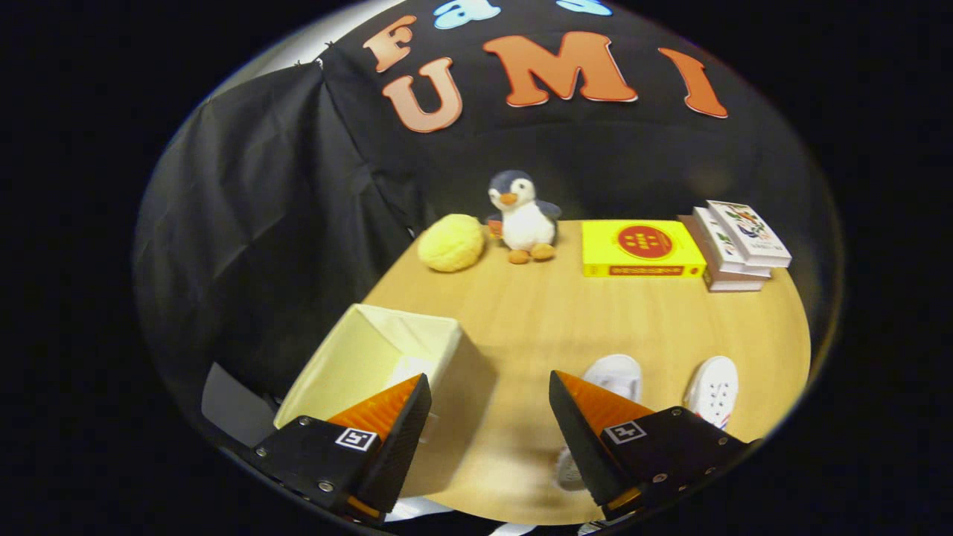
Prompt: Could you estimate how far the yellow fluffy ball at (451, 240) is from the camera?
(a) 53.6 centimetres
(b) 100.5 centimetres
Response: a

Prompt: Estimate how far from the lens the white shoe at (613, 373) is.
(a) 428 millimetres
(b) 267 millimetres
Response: b

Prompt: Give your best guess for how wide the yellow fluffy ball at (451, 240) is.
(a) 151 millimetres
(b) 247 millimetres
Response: a

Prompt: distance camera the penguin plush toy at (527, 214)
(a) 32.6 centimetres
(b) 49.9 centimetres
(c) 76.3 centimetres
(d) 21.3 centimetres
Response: b

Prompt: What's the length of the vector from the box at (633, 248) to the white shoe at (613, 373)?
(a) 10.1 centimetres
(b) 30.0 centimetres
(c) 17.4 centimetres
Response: b

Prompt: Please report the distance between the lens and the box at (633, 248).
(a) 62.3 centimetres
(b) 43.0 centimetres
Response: b

